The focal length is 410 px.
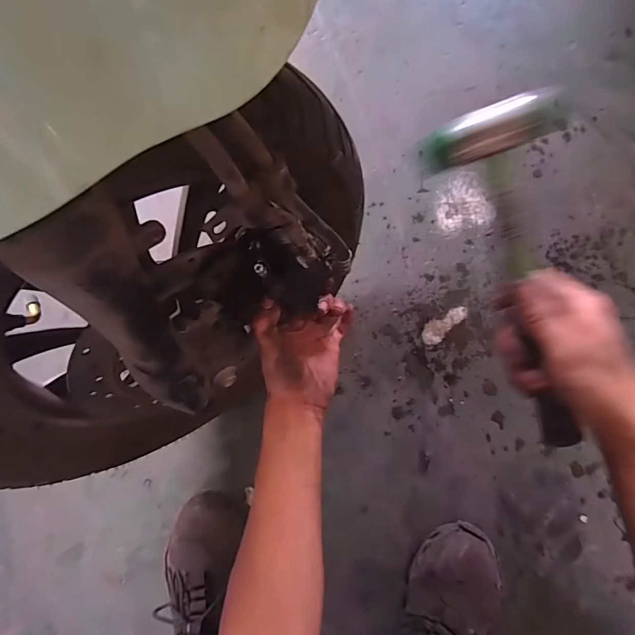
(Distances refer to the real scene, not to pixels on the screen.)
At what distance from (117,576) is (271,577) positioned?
40.4 cm

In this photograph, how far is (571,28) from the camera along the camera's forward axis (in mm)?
587

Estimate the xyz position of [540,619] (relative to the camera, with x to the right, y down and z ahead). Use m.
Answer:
(0.301, 0.408, 0.557)

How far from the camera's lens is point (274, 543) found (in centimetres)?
34.4

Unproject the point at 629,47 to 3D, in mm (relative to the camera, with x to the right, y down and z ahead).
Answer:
(441, -382, 575)

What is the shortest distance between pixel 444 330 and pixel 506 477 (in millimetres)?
220

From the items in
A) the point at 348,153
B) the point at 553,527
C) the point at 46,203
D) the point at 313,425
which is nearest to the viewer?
the point at 46,203

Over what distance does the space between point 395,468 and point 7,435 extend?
46.1 cm

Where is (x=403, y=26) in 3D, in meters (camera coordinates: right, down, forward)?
(0.130, -0.440, 0.612)

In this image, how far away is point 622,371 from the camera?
295 mm

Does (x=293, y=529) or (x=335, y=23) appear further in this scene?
(x=335, y=23)

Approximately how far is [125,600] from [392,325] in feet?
1.825

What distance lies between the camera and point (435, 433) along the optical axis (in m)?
0.585

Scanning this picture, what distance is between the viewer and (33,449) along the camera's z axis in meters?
0.359

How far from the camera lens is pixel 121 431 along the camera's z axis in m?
0.427

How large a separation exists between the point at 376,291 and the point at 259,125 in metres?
0.371

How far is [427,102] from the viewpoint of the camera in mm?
610

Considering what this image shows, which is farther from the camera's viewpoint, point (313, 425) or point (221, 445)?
point (221, 445)

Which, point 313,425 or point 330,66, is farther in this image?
point 330,66

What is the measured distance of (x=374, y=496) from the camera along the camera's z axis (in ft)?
1.939

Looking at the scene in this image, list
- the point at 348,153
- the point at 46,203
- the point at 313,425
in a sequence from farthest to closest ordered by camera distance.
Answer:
the point at 313,425 → the point at 348,153 → the point at 46,203

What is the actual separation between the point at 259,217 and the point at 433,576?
52.7 cm

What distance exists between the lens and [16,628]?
608 millimetres
